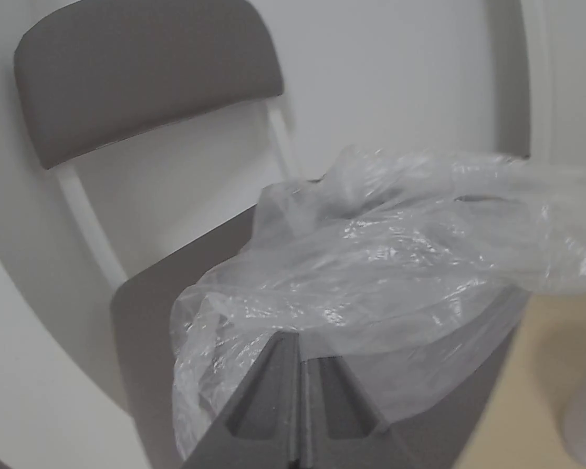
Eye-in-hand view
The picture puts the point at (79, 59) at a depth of 22.5 cm.
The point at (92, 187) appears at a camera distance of 38.7 cm.
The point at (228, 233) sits 36.3 cm from the camera.
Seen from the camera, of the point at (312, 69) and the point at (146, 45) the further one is the point at (312, 69).
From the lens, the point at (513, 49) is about 73.3 cm away.
